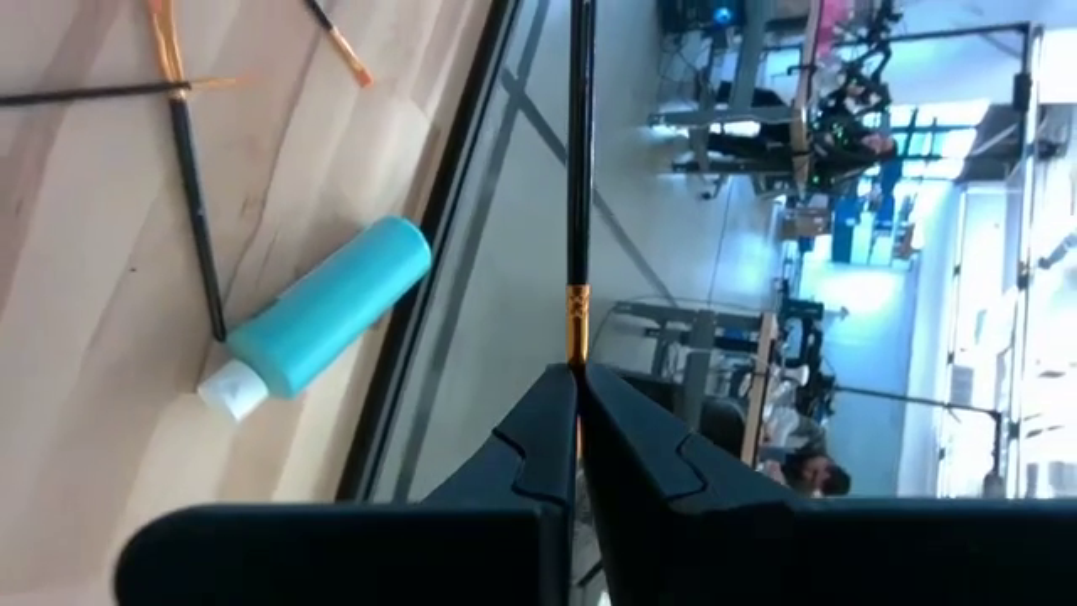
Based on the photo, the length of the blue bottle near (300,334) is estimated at 16 centimetres.
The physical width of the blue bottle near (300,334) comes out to 5 centimetres.
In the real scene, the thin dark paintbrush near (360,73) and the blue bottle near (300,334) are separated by 18 centimetres, point to point.
